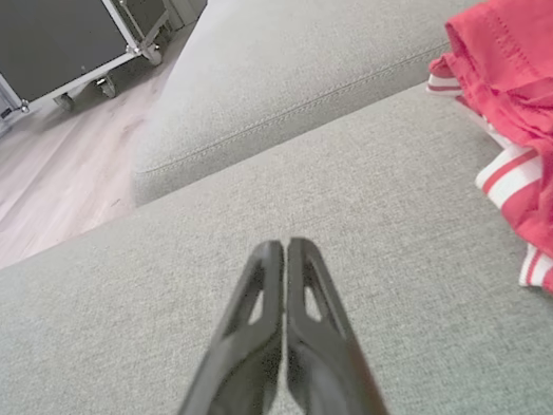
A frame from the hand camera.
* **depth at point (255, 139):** 23.0in
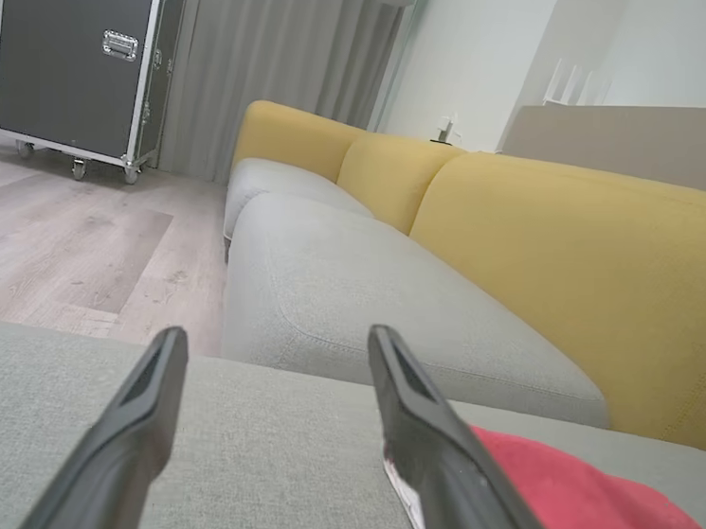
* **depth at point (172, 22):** 104.3in
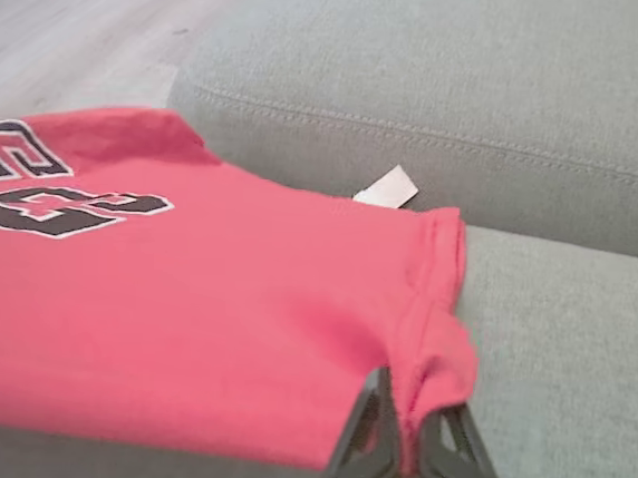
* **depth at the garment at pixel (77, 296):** 7.3in
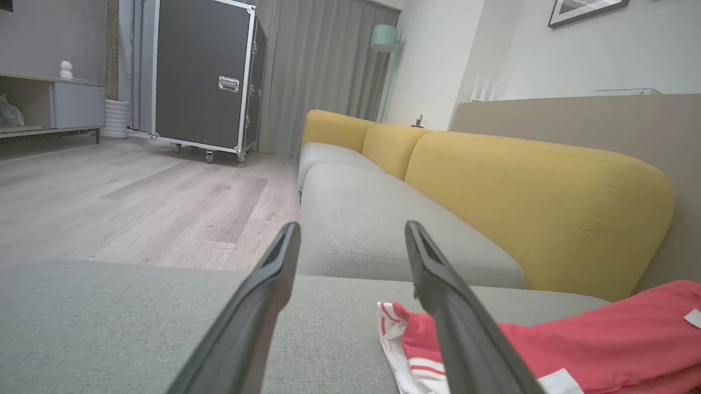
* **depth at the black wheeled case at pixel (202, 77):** 84.0in
